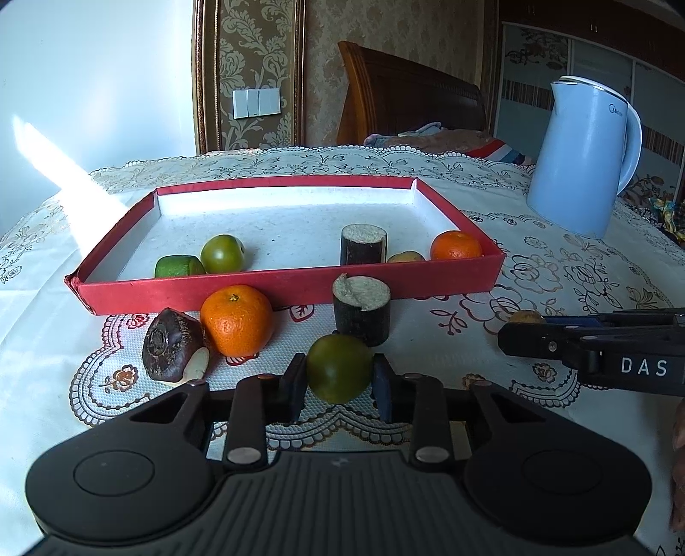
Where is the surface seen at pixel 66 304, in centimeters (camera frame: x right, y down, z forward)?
(-22.7, 1.7, 19.5)

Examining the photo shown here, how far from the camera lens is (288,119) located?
38.36 inches

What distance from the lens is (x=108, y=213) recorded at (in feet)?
1.14

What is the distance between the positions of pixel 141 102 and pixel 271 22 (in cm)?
46.6

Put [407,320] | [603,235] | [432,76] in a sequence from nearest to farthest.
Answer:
[407,320]
[603,235]
[432,76]

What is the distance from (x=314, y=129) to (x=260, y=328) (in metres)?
1.15

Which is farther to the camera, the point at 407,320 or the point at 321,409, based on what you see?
the point at 407,320

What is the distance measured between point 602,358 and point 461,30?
8.475 feet

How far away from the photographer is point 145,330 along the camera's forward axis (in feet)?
0.61

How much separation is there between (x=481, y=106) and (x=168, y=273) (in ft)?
9.15

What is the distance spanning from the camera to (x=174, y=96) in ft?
2.23

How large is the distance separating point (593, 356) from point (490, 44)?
3.19 meters

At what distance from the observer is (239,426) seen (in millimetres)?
72

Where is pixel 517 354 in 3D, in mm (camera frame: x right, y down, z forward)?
(99, 39, 155)

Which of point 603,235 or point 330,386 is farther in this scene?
point 603,235

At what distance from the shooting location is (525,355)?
0.15 m

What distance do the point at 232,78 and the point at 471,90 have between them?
2037mm

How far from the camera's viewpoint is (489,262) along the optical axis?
219 millimetres

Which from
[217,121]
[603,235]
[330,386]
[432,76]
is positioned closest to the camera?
[330,386]

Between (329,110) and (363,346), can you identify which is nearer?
(363,346)

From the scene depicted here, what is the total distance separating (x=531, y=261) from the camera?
0.28 meters

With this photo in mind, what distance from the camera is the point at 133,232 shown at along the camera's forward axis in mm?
267

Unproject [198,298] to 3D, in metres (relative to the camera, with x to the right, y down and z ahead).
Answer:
(-0.089, 0.008, 0.189)
